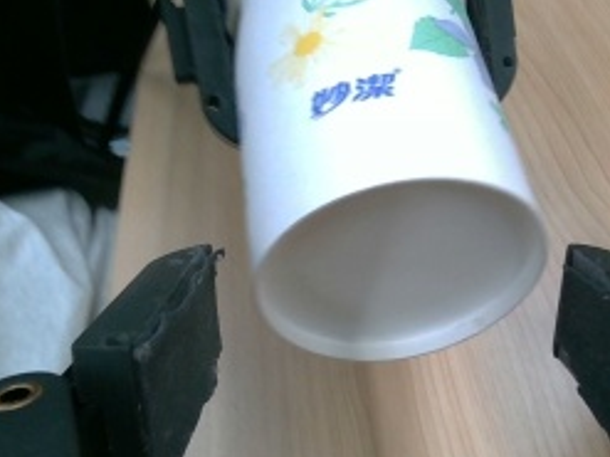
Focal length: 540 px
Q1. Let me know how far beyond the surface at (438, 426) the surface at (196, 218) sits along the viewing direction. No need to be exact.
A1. The surface at (196, 218) sits deeper in the scene than the surface at (438, 426), by 9 cm.

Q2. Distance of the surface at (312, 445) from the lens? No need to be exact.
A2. The photo places the surface at (312, 445) at a depth of 21 cm.

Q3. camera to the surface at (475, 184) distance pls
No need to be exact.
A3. The surface at (475, 184) has a depth from the camera of 9 cm.

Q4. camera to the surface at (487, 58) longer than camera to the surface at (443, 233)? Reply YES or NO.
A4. YES

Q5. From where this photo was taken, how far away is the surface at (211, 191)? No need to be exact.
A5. The depth of the surface at (211, 191) is 30 cm.

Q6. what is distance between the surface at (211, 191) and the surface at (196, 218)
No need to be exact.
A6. The real-world distance between the surface at (211, 191) and the surface at (196, 218) is approximately 2 cm.

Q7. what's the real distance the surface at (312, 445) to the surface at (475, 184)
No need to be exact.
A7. The distance of the surface at (312, 445) from the surface at (475, 184) is about 15 cm.

